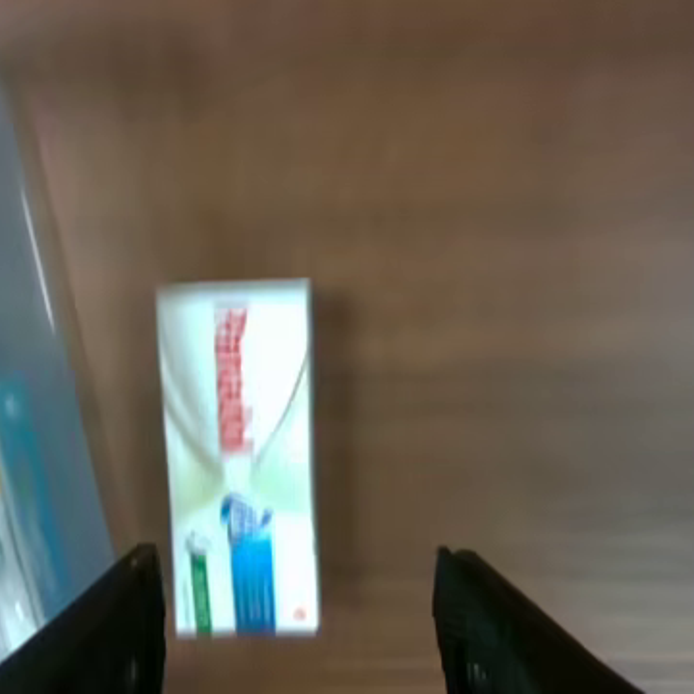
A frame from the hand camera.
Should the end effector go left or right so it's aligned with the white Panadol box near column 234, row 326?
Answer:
Left
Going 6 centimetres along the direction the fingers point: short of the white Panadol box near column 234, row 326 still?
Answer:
Yes
